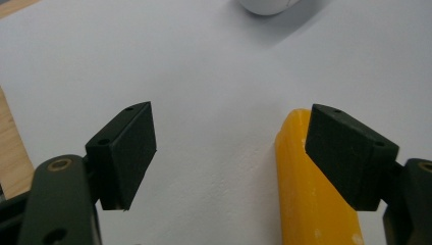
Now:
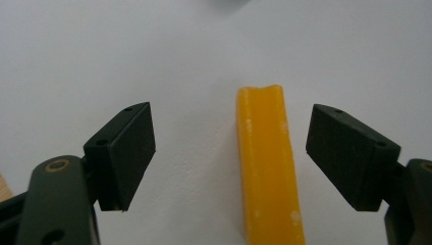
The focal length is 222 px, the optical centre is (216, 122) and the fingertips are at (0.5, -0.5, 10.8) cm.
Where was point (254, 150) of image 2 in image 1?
[311, 168]
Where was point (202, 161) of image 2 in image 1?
[239, 181]
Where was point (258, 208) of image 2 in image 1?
[318, 228]
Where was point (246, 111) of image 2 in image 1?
[300, 131]
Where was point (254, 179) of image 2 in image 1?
[311, 197]
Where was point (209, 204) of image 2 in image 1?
[246, 226]
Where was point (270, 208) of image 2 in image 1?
[330, 229]
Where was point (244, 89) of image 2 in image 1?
[297, 110]
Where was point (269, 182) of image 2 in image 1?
[328, 201]
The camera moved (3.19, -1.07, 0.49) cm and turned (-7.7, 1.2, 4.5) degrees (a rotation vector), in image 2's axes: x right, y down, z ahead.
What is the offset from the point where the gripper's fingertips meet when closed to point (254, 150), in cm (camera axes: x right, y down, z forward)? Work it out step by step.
In image 1: (311, 168)
Lens distortion: small
With the camera's turn undone = (311, 168) rotated by (7.7, -1.2, -4.5) degrees = (306, 130)
Disparity in x = 306 − 254 = 52 px
Pixels from centre = 306 − 216 = 90 px
Depth = (focal length × move right − pixels from centre × move ahead) ÷ disparity = (222 × 3.19 − 90 × 0.49) ÷ 52 = (708.18 − 44.1) ÷ 52 = 664.08 ÷ 52 = 12.8 cm
Right of the camera = (x − centre x) × depth ÷ focal length = (254 − 216) × 12.8 ÷ 222 = 2.2 cm
Down from the camera = (y − centre y) × depth ÷ focal length = (150 − 122) × 12.8 ÷ 222 = 1.6 cm
From the fingertips = (right, down, depth) − fingertips = (2.2, 1.6, 12.8) − (0.5, -0.5, 10.8) = (1.7, 2.1, 2.0) cm
Between the fingers? no
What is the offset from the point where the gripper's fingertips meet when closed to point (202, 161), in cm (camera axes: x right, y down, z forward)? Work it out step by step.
In image 1: (239, 181)
Lens distortion: small
With the camera's turn undone = (239, 181) rotated by (7.7, -1.2, -4.5) degrees = (237, 148)
Disparity in x = 237 − 202 = 35 px
Pixels from centre = 237 − 216 = 21 px
Depth = (focal length × move right − pixels from centre × move ahead) ÷ disparity = (222 × 3.19 − 21 × 0.49) ÷ 35 = (708.18 − 10.29) ÷ 35 = 697.89 ÷ 35 = 19.9 cm
Right of the camera = (x − centre x) × depth ÷ focal length = (202 − 216) × 19.9 ÷ 222 = -1.3 cm
Down from the camera = (y − centre y) × depth ÷ focal length = (161 − 122) × 19.9 ÷ 222 = 3.5 cm
From the fingertips = (right, down, depth) − fingertips = (-1.3, 3.5, 19.9) − (0.5, -0.5, 10.8) = (-1.8, 4.0, 9.1) cm
Between the fingers? no
